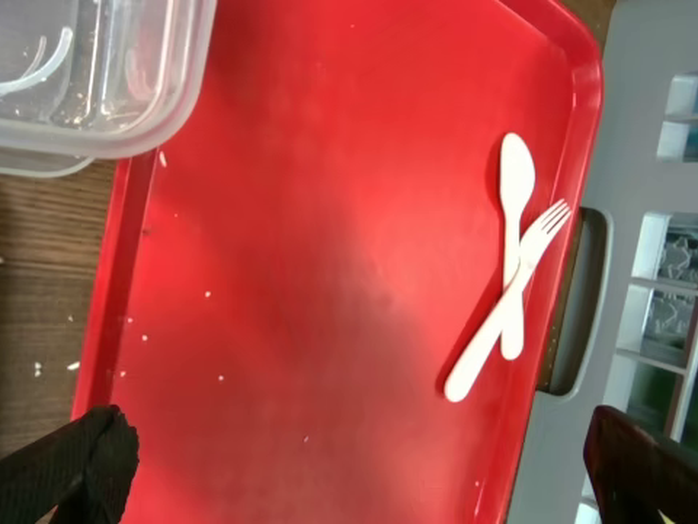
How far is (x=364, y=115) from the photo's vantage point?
0.24 metres

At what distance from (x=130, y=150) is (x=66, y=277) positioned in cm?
11.4

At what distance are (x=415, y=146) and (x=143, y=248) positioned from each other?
0.500ft

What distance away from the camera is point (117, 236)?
184 millimetres

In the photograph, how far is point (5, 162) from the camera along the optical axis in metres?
0.17

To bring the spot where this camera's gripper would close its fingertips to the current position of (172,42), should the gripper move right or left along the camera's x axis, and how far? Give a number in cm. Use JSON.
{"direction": "left", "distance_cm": 4.0}

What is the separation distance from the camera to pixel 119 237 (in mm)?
188

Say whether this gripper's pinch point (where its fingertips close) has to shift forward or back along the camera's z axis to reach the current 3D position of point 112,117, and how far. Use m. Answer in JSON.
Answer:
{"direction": "forward", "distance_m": 0.079}

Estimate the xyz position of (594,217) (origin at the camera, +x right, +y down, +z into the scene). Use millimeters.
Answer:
(188, -34, 355)

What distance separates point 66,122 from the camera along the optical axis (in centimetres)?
17.1

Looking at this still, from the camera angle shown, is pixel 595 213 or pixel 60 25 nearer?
pixel 60 25

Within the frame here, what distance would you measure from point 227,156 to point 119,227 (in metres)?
0.06

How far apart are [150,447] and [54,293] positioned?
8.0 cm

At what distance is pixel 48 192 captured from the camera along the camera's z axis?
17.8 centimetres

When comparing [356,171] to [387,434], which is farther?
[387,434]

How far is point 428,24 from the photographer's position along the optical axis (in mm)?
257

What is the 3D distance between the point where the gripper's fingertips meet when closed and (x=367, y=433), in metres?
0.20

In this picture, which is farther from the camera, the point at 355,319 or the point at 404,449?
the point at 404,449

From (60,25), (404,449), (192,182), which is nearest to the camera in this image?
(60,25)

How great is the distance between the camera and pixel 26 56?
0.16m

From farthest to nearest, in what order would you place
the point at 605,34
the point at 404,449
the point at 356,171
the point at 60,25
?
the point at 605,34, the point at 404,449, the point at 356,171, the point at 60,25

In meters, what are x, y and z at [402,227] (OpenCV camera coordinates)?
(0.031, -0.020, 0.270)

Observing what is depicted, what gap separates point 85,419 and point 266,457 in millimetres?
179

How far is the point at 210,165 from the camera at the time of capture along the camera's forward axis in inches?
8.12

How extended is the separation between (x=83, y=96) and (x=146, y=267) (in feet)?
0.23

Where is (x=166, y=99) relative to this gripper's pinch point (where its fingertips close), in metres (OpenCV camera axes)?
(-0.040, -0.068, 0.004)

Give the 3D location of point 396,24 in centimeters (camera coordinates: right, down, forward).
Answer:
(2.5, -12.4, 24.6)
